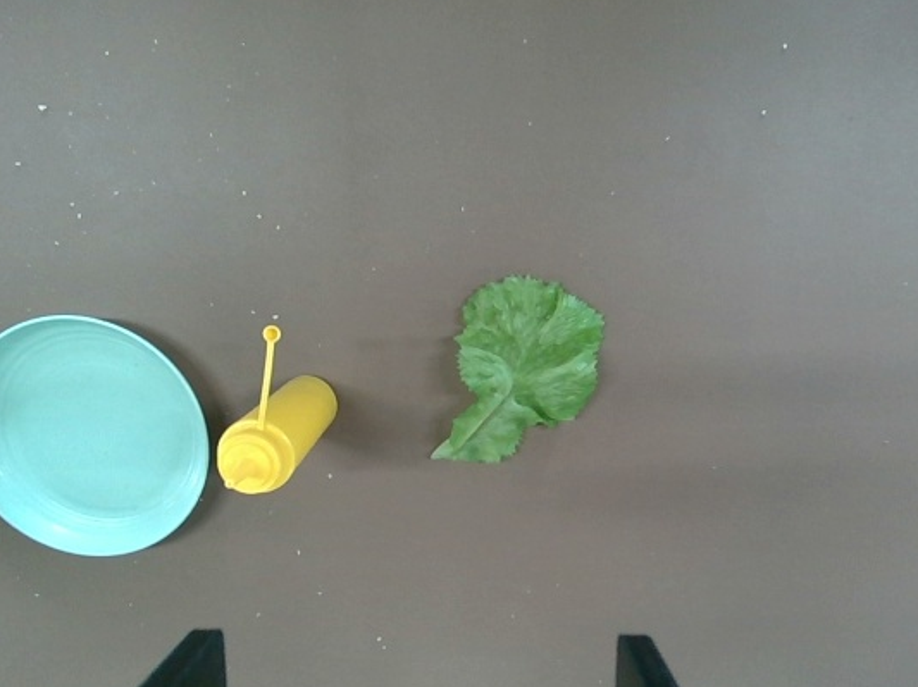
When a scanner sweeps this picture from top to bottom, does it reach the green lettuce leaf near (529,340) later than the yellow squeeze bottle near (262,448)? No.
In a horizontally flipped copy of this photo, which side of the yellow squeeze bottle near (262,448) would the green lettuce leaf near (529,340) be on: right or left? Left.
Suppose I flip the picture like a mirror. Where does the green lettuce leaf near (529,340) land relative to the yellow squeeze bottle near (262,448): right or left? Left.
